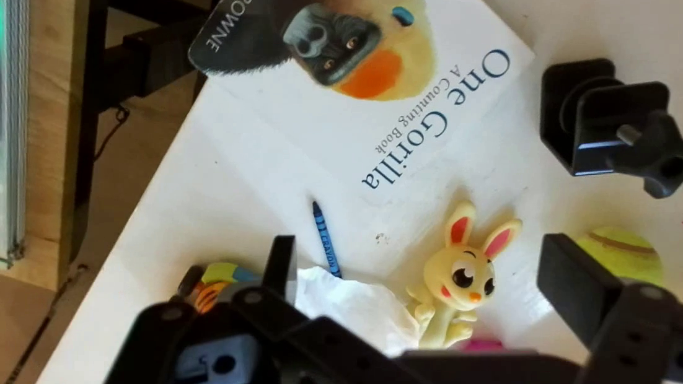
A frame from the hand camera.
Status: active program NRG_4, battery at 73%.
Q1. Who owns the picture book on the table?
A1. The photo can't tell.

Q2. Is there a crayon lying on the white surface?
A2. Yes, a blue one.

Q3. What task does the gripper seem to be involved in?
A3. It seems to be reaching toward assorted items on a white table, perhaps to pick one up.

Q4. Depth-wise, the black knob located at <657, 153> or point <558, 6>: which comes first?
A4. the black knob located at <657, 153>

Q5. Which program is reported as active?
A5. The active program is NRG_4.

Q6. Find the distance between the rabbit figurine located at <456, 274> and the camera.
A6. 35.3 cm

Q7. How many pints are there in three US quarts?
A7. Six pints

